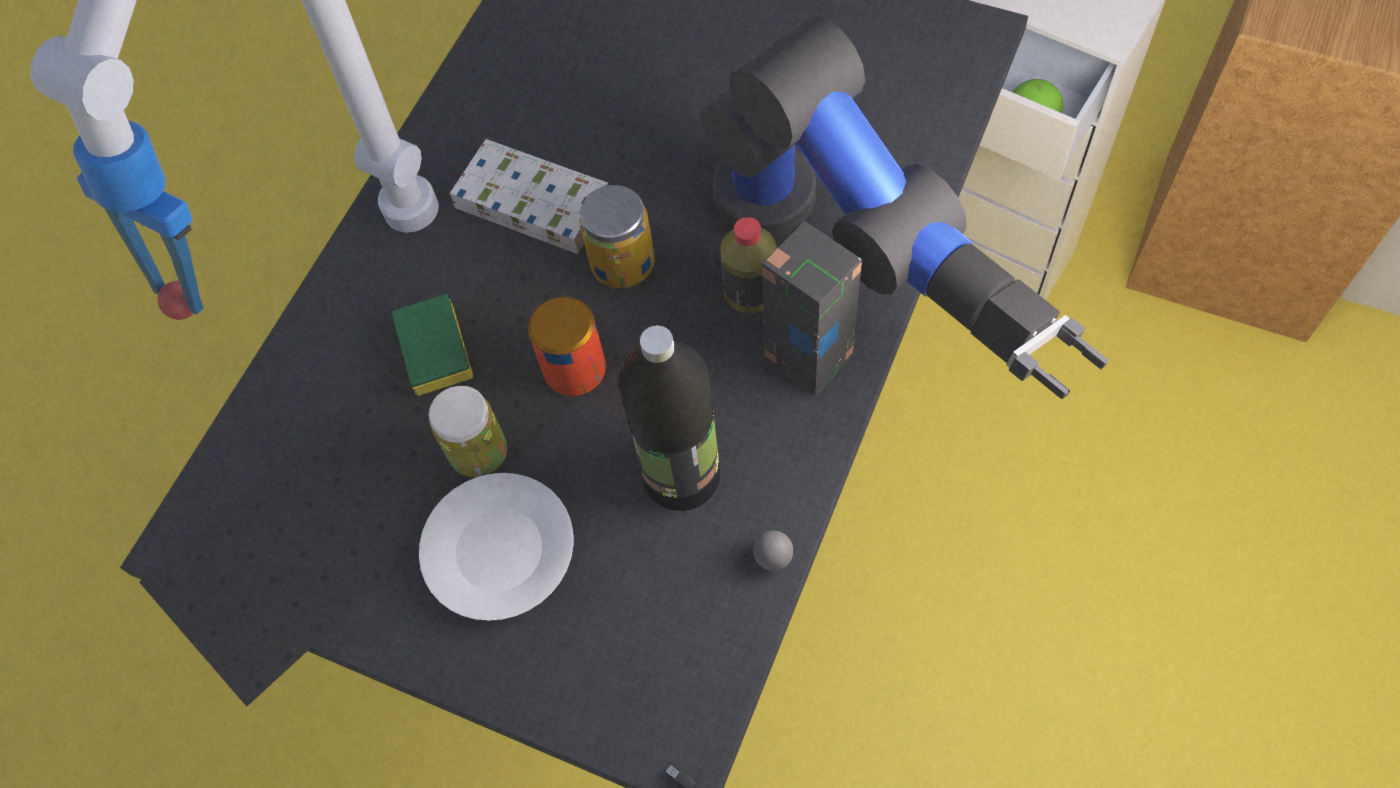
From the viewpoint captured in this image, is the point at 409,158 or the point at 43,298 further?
the point at 43,298

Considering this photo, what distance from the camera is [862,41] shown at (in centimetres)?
171.5

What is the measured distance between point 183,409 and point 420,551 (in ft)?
4.251

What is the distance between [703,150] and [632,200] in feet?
0.675

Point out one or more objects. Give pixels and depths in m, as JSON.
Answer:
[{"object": "ball", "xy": [773, 550], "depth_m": 1.355}, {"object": "plug", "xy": [680, 778], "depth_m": 1.284}]

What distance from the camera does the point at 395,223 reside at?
1.600 metres

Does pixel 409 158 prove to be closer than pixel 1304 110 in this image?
Yes

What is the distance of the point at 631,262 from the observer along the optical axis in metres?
1.512

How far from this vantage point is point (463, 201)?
5.264ft

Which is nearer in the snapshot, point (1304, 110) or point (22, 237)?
point (1304, 110)

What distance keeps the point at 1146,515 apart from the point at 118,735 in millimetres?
1829

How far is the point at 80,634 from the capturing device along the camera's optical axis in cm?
229.0

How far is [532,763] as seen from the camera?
2.139m

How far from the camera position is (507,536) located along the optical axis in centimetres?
142.0

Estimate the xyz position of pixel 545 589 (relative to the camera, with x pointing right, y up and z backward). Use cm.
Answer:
(-16.6, -21.0, -137.6)

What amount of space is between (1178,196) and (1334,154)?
27.3 centimetres

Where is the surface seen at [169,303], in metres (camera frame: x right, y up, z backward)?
(-0.531, 0.091, -1.284)

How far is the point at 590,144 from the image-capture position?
166.4 centimetres
